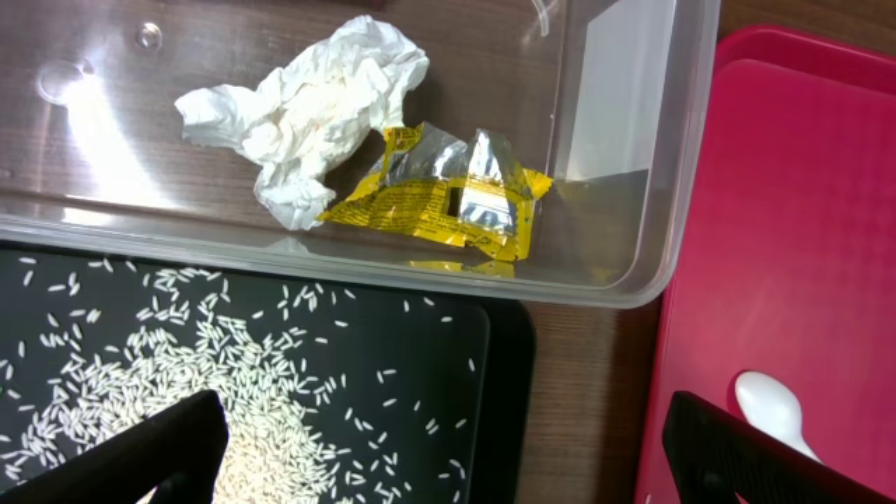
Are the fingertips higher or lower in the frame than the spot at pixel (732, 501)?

higher

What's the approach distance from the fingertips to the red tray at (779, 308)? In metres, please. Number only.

0.16

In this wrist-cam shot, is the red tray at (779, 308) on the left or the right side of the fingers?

right

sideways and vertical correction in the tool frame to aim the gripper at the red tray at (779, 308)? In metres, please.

right 0.20, then down 0.08

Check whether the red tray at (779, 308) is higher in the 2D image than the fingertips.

yes

